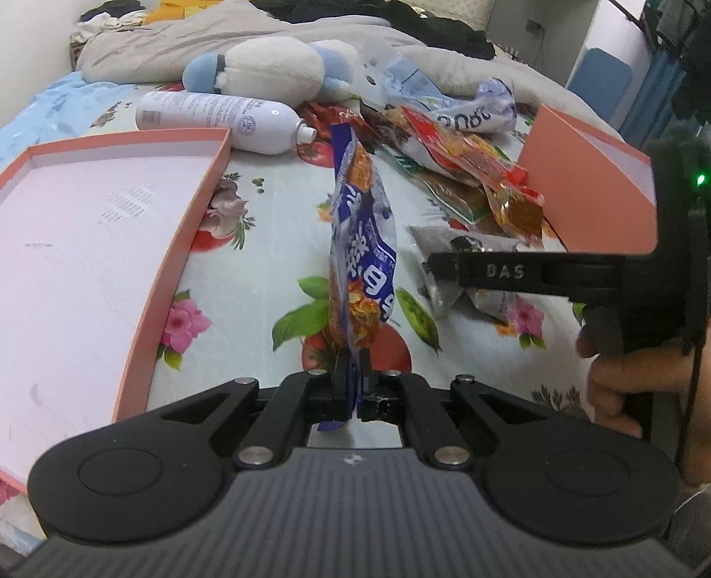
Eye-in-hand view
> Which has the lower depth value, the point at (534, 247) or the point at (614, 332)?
the point at (614, 332)
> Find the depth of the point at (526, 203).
approx. 34.0 centimetres
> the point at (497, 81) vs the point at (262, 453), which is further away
the point at (497, 81)
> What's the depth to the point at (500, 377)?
approx. 20.7 centimetres
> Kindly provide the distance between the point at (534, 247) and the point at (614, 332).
approx. 21.6 centimetres
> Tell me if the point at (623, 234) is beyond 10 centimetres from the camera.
yes
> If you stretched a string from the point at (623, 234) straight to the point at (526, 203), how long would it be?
approx. 12.4 centimetres
